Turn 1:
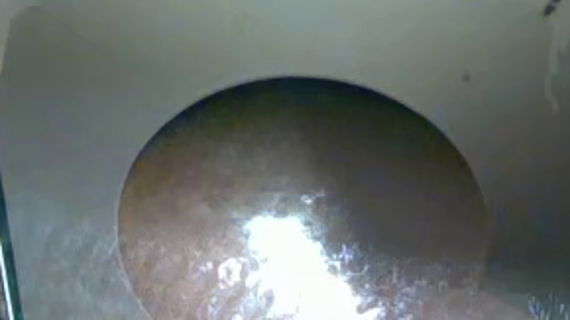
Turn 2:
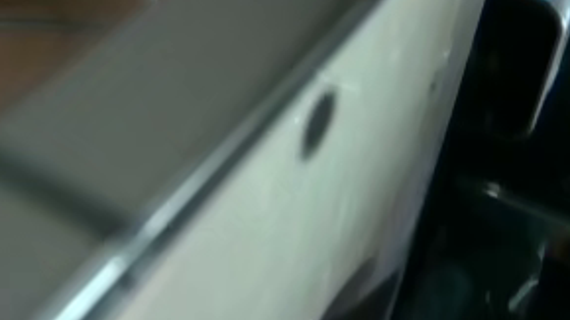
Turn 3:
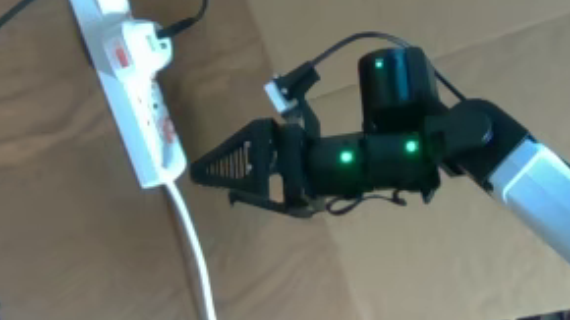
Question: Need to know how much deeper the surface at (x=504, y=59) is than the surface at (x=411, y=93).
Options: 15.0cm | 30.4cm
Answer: 30.4cm

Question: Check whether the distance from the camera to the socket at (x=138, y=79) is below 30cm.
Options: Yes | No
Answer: No

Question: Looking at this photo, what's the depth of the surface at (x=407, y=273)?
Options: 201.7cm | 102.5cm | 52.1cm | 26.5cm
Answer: 102.5cm

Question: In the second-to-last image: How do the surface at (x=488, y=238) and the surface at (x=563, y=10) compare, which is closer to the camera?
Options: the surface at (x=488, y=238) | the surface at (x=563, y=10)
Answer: the surface at (x=563, y=10)

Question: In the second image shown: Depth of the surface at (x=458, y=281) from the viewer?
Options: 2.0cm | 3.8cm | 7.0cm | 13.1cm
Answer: 13.1cm

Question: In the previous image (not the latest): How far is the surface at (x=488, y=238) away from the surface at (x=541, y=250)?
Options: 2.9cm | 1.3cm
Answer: 1.3cm

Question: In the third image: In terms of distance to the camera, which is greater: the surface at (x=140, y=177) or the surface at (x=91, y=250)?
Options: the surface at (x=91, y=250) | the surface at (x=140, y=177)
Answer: the surface at (x=140, y=177)

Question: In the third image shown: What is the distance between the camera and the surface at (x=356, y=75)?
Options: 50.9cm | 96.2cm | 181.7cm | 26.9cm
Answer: 96.2cm

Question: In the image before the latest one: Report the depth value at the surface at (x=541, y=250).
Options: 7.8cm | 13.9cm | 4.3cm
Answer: 13.9cm

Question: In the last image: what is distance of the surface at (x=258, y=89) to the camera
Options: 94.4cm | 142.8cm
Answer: 94.4cm

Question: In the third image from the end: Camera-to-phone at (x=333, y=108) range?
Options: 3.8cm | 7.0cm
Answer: 7.0cm

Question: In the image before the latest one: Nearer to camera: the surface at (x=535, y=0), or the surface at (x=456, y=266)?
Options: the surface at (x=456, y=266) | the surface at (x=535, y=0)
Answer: the surface at (x=535, y=0)

